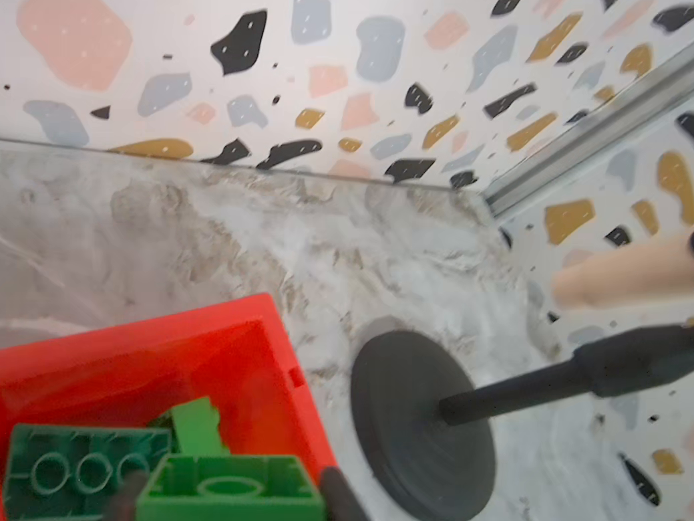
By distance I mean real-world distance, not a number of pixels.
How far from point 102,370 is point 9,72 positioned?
0.173 m

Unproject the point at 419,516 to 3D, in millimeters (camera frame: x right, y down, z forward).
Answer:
(38, 141, 289)

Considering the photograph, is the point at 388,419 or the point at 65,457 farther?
the point at 388,419

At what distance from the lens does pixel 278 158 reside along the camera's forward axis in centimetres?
36.9

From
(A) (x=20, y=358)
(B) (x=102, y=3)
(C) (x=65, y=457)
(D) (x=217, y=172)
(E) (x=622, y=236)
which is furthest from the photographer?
(E) (x=622, y=236)

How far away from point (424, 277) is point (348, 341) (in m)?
0.120

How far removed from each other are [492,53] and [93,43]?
28.6 centimetres

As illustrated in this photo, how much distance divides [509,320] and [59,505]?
1.343 feet

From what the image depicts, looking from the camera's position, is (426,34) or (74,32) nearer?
(74,32)

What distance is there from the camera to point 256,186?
32.7cm

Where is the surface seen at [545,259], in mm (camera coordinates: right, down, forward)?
(218, -2, 599)

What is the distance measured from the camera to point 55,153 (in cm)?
22.9

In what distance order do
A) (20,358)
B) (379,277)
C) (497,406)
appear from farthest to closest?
(379,277) → (497,406) → (20,358)

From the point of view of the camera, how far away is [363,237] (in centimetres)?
38.4

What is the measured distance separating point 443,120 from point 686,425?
1.173 ft

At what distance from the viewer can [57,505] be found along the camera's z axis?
0.474 ft

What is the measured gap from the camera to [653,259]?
26.0cm

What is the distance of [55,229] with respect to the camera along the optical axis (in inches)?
8.25

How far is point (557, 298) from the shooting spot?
0.301 meters

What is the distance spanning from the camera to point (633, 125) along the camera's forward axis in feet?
1.671

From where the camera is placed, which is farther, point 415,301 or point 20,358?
point 415,301

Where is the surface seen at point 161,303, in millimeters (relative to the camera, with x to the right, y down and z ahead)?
(-103, 23, 235)

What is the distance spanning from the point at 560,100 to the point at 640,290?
26.6 cm
